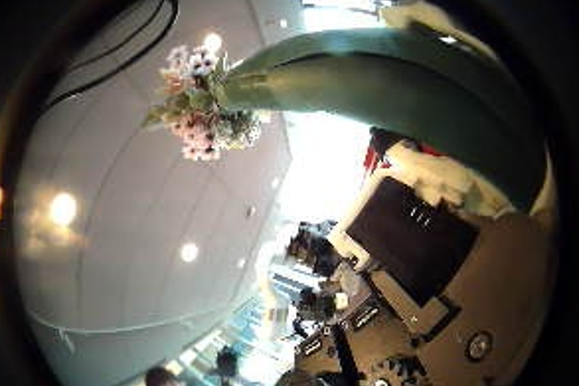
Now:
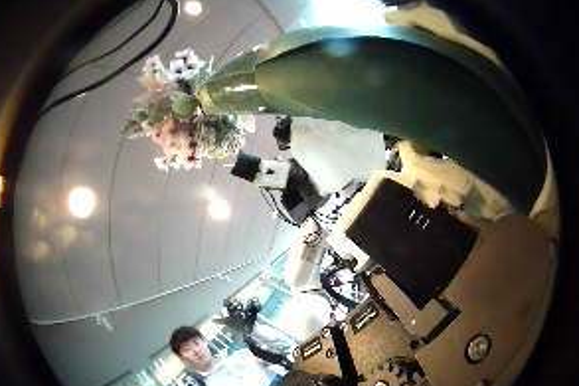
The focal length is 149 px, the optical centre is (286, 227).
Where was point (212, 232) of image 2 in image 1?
[179, 274]
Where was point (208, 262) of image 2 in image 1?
[172, 304]
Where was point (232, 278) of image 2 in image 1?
[193, 324]
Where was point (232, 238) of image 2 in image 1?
[197, 283]
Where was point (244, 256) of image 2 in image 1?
[207, 303]
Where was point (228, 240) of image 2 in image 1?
[193, 285]
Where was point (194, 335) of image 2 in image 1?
[170, 377]
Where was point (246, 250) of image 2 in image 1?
[209, 296]
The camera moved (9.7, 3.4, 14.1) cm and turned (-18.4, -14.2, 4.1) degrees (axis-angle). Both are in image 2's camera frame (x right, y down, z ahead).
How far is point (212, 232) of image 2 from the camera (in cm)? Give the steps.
Same point in image 1: (179, 274)
Lens distortion: too large to triangulate
Estimated depth ≈ 185.7 cm
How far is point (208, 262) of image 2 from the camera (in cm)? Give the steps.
Same point in image 1: (172, 304)
Lens distortion: too large to triangulate
Estimated depth ≈ 192.5 cm
